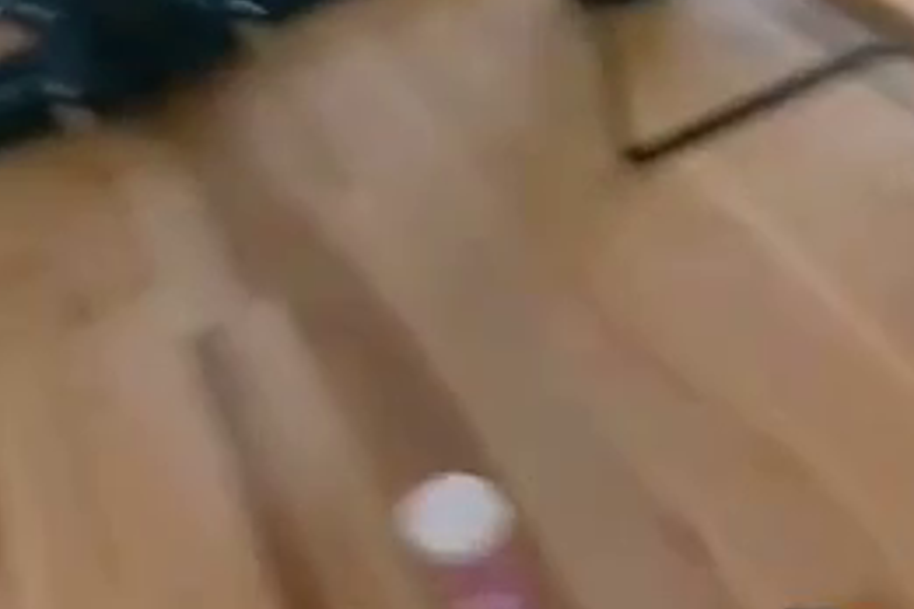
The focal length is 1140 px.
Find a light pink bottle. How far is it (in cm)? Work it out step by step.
Pixel: (460, 519)
Endpoints: (437, 584), (513, 541)
Span in pixels = √((513 - 437)² + (584 - 541)²) = 87 px
Real span ≈ 2.5 cm
Depth = focal length · real span / span in pixels = 1140 · 2.5 / 87 = 32.8 cm
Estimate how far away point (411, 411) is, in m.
0.43
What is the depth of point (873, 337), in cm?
40.0
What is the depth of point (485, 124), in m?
0.54
